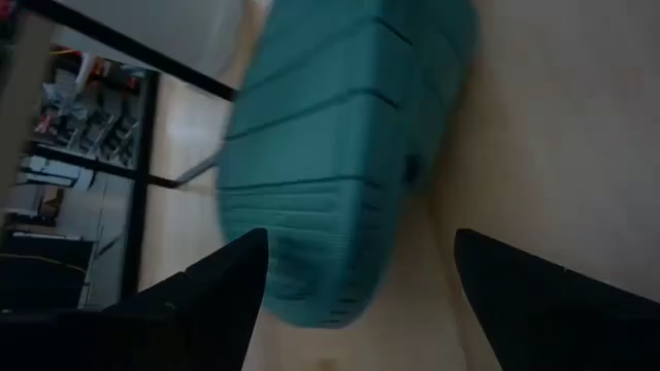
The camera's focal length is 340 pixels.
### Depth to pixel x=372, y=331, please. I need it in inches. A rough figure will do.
6 in.

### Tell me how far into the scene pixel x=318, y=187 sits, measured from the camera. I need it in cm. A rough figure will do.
10 cm.

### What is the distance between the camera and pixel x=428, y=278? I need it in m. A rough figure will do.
0.13 m.

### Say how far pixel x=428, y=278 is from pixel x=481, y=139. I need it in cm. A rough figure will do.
6 cm.

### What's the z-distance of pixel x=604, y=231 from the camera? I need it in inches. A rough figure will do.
4 in.

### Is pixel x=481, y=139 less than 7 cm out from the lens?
No.

